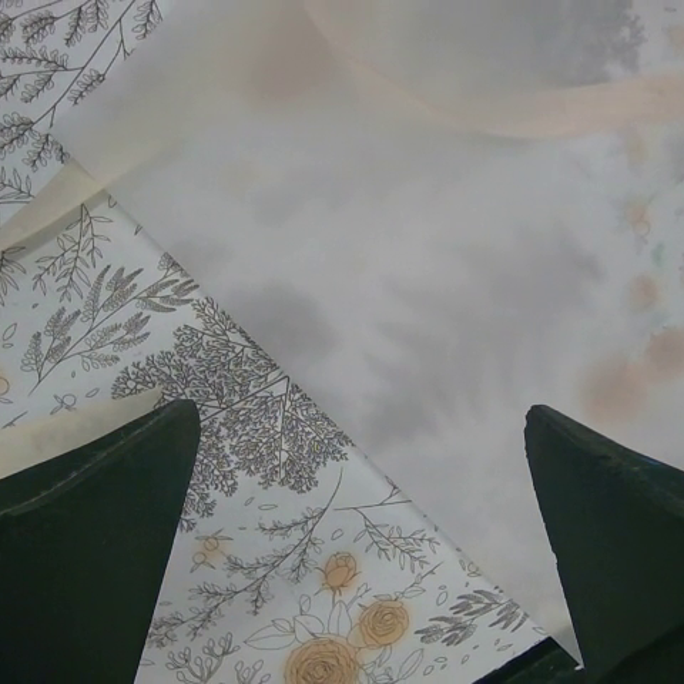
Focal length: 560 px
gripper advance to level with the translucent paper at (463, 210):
151 mm
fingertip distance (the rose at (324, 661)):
209 mm
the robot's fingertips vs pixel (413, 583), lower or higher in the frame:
higher
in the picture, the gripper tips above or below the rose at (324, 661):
above
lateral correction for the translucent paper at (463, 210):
right: 50 mm
